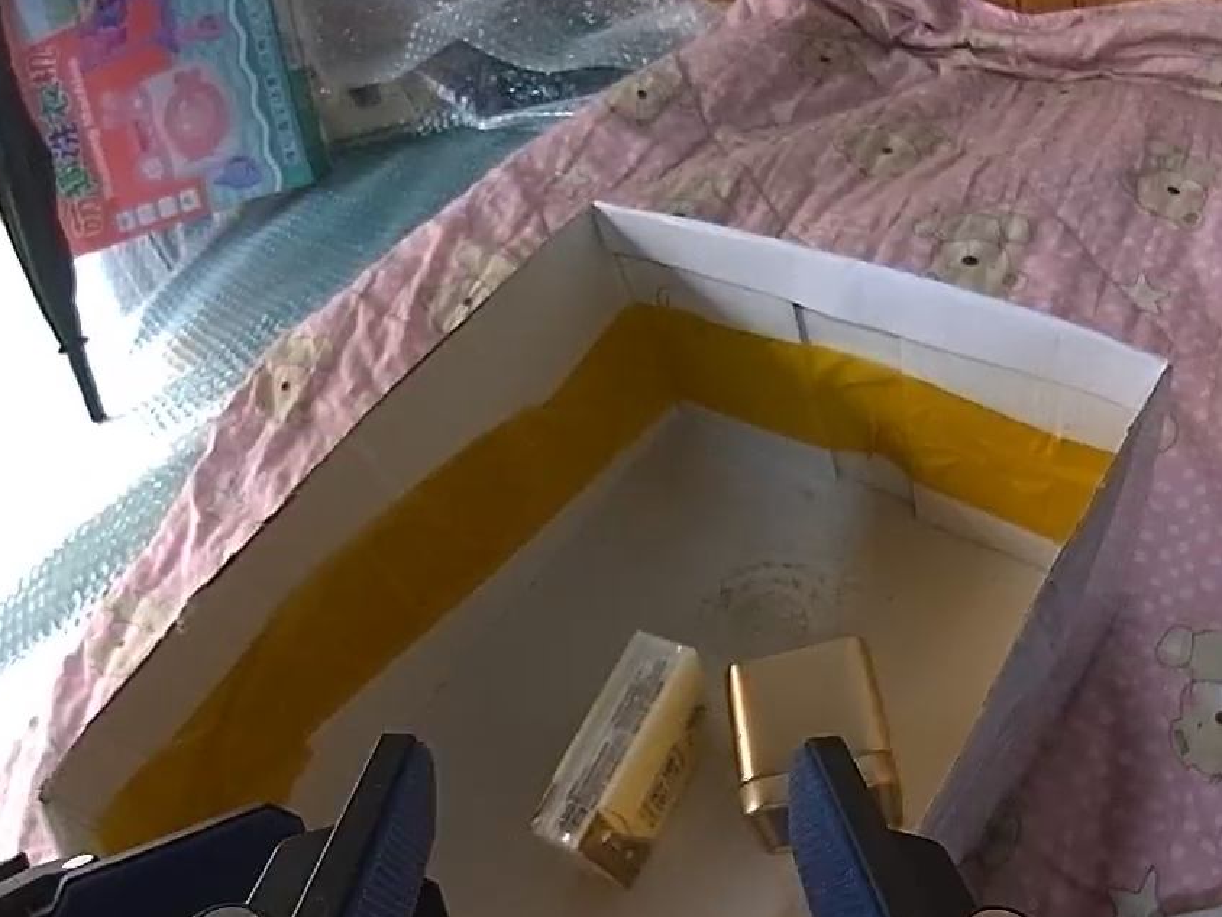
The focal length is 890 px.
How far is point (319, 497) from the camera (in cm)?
29.5
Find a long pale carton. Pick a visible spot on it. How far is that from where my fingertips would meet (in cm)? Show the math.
Where the fingertips would meet: pixel (608, 771), depth ≈ 12.9 cm
Long pale carton: pixel (631, 755), depth ≈ 26.8 cm
Ahead = object depth - fingertip depth = 26.8 - 12.9 = 13.9 cm
Right of the fingertips ≈ 0.8 cm
Down from the fingertips ≈ 3.4 cm
Straight-line distance = √(ahead² + right² + down²) = √(13.9² + 0.8² + 3.4²) = 14.3 cm
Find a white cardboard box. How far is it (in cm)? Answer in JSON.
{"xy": [875, 299], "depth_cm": 26.5}
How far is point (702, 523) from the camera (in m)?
0.379
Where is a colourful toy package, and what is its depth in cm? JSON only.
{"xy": [151, 2], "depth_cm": 65.7}
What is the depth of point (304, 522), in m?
0.295
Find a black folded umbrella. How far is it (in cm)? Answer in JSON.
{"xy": [13, 118], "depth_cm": 61.2}
